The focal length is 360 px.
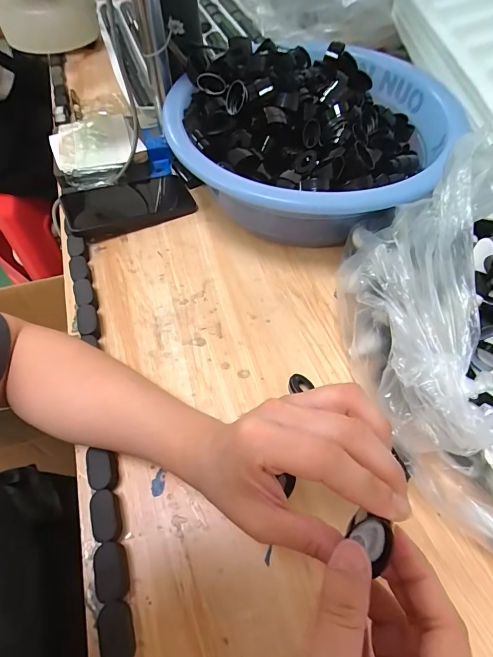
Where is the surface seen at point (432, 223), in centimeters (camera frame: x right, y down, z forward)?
(15.5, -8.7, 29.7)

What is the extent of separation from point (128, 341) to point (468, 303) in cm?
31.1

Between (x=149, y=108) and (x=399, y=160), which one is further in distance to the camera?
(x=149, y=108)

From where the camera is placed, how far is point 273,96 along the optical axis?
453 mm

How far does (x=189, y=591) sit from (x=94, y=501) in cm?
9.7

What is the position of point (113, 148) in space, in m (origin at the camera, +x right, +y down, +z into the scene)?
(-0.185, -0.250, 0.496)

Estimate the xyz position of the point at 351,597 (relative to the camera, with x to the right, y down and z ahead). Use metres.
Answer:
(0.042, 0.108, 0.143)

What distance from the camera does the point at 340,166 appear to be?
14.93 inches

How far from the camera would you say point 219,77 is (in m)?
0.450

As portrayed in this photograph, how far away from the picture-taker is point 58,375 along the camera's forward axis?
277 mm

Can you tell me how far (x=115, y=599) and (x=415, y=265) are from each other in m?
0.329

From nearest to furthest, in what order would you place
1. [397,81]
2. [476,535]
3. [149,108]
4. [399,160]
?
[476,535], [399,160], [397,81], [149,108]

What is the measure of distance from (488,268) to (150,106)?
0.575 meters

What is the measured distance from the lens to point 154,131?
0.548 metres

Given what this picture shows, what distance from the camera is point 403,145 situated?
40.9 cm

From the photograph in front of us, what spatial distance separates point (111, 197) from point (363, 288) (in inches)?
20.01

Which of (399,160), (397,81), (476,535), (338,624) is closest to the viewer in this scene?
(338,624)

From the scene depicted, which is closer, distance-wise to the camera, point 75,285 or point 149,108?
point 75,285

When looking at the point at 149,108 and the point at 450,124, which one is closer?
the point at 450,124

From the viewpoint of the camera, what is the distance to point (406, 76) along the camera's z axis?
20.09 inches

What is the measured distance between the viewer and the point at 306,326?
1.295ft

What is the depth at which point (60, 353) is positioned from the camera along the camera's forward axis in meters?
0.293

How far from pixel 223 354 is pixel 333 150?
0.858 ft
